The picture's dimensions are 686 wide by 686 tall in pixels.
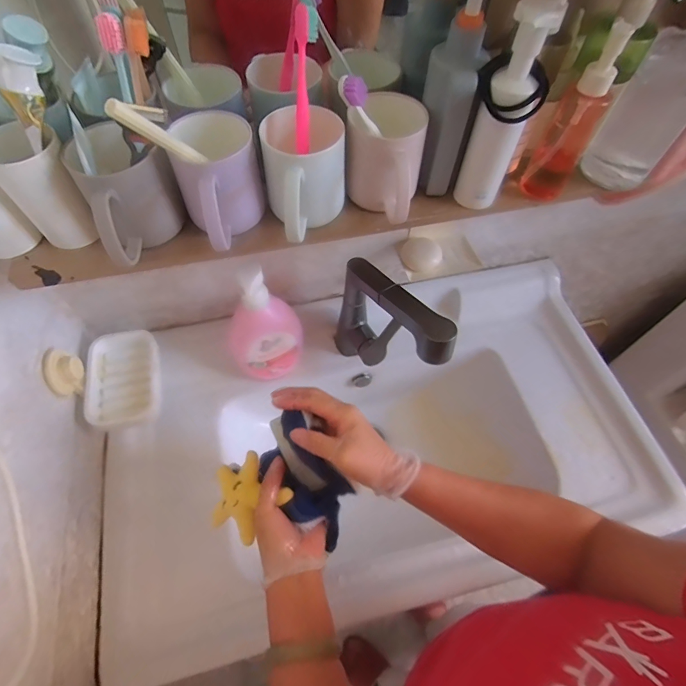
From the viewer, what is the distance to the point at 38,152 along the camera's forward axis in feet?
1.105

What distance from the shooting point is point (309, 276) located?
63.5 cm

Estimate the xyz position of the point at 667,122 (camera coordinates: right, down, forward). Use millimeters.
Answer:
(359, -243, 439)

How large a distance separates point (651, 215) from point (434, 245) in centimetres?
44.5

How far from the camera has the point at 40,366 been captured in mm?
466

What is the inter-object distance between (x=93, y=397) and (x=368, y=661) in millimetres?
1036

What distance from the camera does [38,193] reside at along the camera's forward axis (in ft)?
1.167

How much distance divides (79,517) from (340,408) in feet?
1.190

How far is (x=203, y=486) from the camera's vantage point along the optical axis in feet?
1.903

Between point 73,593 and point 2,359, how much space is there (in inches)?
10.66

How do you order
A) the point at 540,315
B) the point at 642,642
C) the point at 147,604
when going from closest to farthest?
1. the point at 642,642
2. the point at 147,604
3. the point at 540,315

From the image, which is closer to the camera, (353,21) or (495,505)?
(495,505)

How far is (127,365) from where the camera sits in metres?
0.576

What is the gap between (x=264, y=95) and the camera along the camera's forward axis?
0.418 metres

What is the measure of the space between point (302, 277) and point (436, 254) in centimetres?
21.1

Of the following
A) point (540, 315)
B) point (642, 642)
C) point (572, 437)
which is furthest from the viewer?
point (540, 315)

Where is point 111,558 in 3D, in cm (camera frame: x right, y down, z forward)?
(-30.1, 27.9, 51.6)

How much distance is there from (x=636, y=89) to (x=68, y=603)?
0.816 metres

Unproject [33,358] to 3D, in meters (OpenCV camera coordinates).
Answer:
(-0.354, 0.017, 0.455)

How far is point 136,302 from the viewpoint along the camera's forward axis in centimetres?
60.8

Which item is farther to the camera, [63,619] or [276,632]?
[63,619]

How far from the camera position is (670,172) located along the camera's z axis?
1.673 feet

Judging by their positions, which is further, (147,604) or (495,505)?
(147,604)
